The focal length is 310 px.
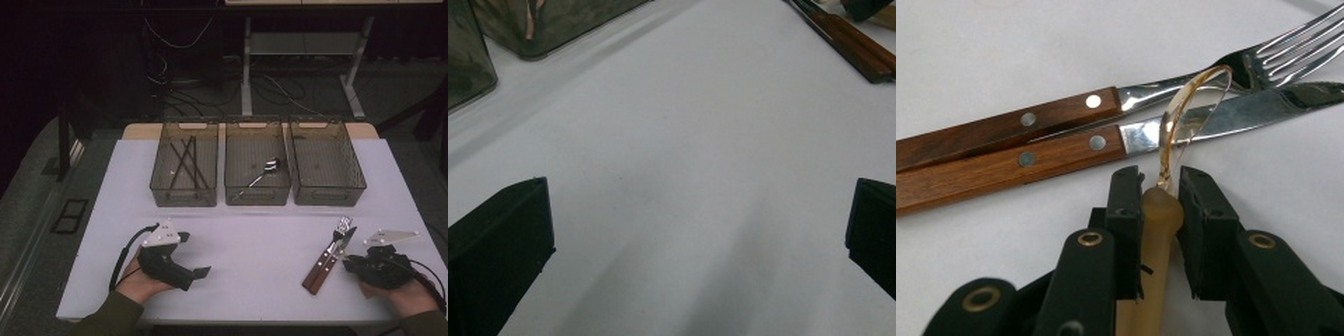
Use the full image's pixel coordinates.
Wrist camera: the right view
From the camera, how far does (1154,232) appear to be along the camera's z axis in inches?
3.25

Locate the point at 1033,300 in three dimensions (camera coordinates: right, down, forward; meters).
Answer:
(-0.017, 0.027, 0.062)

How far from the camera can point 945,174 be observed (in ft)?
0.367

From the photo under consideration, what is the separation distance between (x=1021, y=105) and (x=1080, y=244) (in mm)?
87

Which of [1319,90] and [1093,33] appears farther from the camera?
[1093,33]

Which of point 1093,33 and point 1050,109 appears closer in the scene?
point 1050,109

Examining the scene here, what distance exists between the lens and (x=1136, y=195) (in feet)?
0.259

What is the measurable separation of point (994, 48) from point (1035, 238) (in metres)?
0.094

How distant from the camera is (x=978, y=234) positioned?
113mm

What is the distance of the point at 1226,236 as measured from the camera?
0.069 meters

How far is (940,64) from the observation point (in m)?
0.144

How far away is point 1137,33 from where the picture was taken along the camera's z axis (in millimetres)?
143

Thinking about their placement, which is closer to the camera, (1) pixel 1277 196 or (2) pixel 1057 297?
(2) pixel 1057 297

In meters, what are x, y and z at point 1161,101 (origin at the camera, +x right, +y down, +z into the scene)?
(0.017, -0.028, 0.126)

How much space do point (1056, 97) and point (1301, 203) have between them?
0.107m

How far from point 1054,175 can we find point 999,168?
0.020 meters

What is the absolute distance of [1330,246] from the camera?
10.4cm
